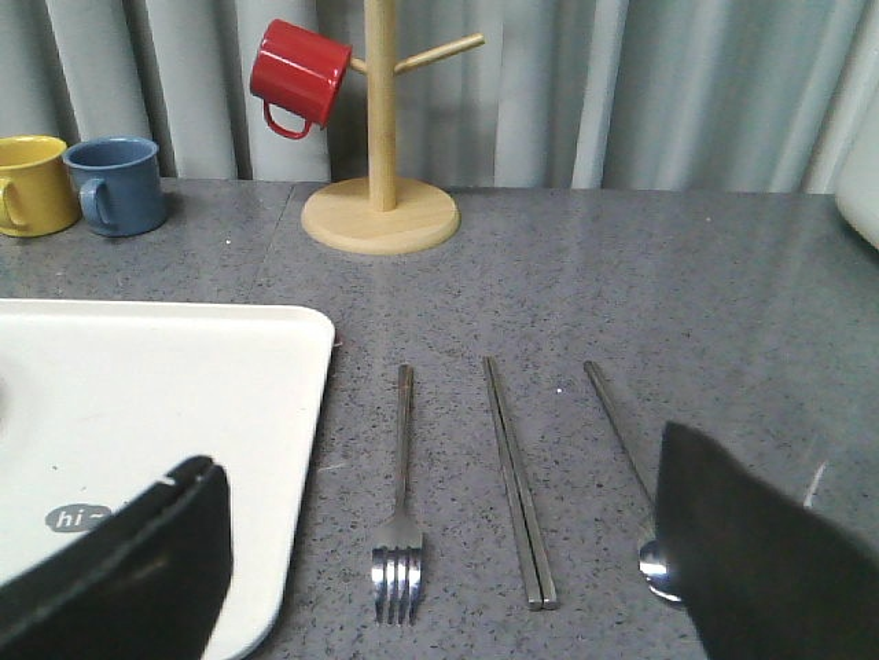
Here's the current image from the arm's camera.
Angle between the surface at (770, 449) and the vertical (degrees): 90 deg
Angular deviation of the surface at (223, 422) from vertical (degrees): 90 deg
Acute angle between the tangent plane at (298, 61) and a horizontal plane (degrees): 57 deg
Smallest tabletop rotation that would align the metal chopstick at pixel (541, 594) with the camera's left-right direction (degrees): 85 deg
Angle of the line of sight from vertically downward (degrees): 55 deg
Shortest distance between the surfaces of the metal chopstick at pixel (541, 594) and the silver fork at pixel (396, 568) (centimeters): 4.7cm
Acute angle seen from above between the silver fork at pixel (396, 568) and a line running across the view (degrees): 88 deg
